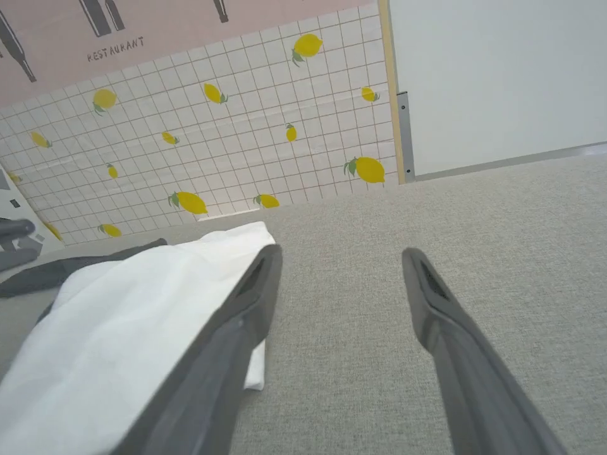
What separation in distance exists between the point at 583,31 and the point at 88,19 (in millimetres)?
1366

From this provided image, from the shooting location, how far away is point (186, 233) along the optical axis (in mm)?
459

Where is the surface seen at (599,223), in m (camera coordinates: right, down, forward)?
(0.268, -0.004, 0.254)

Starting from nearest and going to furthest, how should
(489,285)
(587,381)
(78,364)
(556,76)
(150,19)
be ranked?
1. (587,381)
2. (78,364)
3. (489,285)
4. (150,19)
5. (556,76)

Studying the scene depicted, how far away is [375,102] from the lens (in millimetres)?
819

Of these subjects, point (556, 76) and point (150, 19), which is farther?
point (556, 76)

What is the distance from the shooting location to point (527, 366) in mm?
171

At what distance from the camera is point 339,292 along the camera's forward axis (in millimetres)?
259

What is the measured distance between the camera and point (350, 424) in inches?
6.80

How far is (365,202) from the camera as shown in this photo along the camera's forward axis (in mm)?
399

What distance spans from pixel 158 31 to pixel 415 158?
84.6cm

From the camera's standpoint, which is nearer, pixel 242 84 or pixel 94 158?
pixel 242 84

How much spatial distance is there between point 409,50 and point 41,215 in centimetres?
136.3

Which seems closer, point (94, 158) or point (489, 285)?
point (489, 285)

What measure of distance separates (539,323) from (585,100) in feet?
3.707

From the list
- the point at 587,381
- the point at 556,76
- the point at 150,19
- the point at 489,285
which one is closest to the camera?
the point at 587,381

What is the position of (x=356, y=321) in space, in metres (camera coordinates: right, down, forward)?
(0.040, 0.070, 0.230)

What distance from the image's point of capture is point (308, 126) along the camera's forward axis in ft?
2.882

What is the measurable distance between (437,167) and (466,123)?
170 mm

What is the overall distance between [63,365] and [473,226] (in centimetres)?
33.2

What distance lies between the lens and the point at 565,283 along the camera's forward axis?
0.210 m

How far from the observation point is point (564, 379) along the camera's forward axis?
0.525ft

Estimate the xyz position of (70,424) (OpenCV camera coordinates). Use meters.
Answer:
(-0.124, 0.105, 0.170)
